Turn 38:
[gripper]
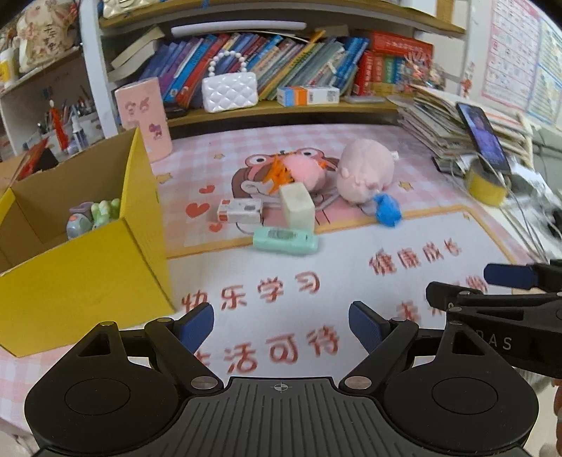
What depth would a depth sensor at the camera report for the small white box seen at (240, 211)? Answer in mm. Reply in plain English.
The distance between the lens and the small white box seen at (240, 211) is 306 mm.

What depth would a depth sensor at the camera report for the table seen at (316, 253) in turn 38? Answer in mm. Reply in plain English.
The distance from the camera to the table seen at (316, 253) in turn 38 is 277 mm.

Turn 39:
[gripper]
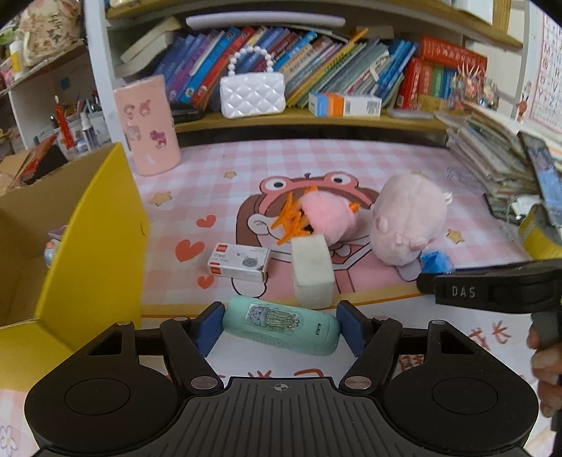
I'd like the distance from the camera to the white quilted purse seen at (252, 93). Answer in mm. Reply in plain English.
The z-distance from the camera to the white quilted purse seen at (252, 93) is 425 mm.

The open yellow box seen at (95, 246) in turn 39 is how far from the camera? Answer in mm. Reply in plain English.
The z-distance from the camera to the open yellow box seen at (95, 246) in turn 39 is 149 mm.

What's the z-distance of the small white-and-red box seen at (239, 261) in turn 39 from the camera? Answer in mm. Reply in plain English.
Seen from the camera, the small white-and-red box seen at (239, 261) in turn 39 lies at a depth of 234 mm.

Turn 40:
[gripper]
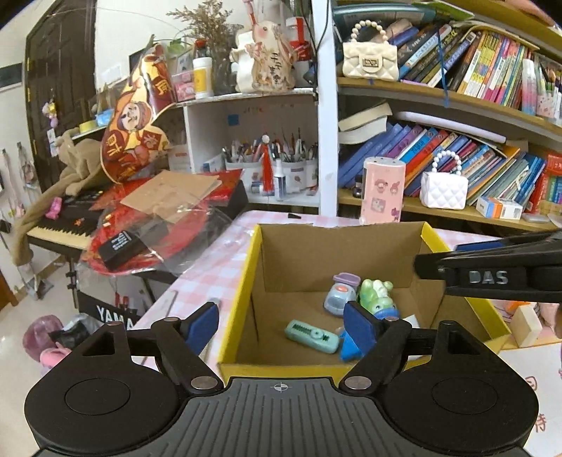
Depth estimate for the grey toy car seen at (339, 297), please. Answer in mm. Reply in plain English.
The camera is separated from the grey toy car seen at (339, 297) by 322 mm.

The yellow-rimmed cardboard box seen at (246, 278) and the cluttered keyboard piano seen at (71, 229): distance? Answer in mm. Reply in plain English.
Taking depth into account, the yellow-rimmed cardboard box seen at (246, 278) and the cluttered keyboard piano seen at (71, 229) are 720 mm apart.

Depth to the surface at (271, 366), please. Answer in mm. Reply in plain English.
The surface at (271, 366) lies at roughly 156 mm from the camera.

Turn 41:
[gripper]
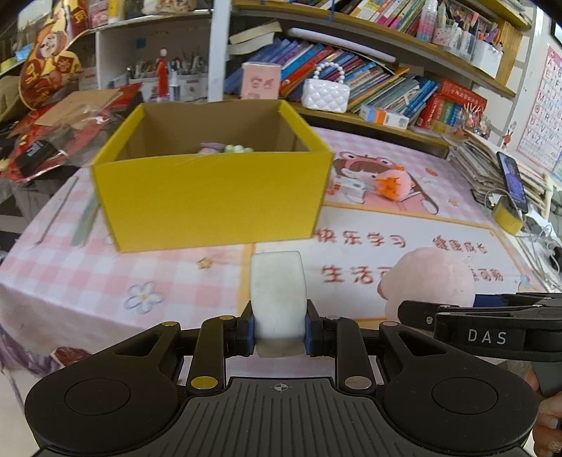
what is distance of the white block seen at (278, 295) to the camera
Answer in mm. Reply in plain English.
The camera sees the white block seen at (278, 295) at a depth of 124 mm.

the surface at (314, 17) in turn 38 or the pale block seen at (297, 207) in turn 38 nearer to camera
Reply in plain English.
From the camera's viewpoint, the closer of the surface at (314, 17) in turn 38 and the pale block seen at (297, 207) in turn 38 is the pale block seen at (297, 207) in turn 38.

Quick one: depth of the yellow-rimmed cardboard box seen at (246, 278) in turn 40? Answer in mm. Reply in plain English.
Judging by eye, the yellow-rimmed cardboard box seen at (246, 278) in turn 40 is 244 mm from the camera.

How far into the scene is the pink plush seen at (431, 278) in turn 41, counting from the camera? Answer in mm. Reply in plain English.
The distance between the lens and the pink plush seen at (431, 278) in turn 41 is 171 mm.

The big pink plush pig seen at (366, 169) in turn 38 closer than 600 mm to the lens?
Yes

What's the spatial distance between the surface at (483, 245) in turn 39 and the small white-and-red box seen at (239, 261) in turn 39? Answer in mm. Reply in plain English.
The distance of the surface at (483, 245) in turn 39 from the small white-and-red box seen at (239, 261) in turn 39 is about 297 mm.

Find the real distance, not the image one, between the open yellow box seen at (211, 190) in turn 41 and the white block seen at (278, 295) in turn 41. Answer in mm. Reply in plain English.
The straight-line distance between the open yellow box seen at (211, 190) in turn 41 and the white block seen at (278, 295) in turn 41 is 149 mm.

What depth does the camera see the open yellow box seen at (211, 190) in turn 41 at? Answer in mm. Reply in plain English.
Seen from the camera, the open yellow box seen at (211, 190) in turn 41 lies at a depth of 236 mm.

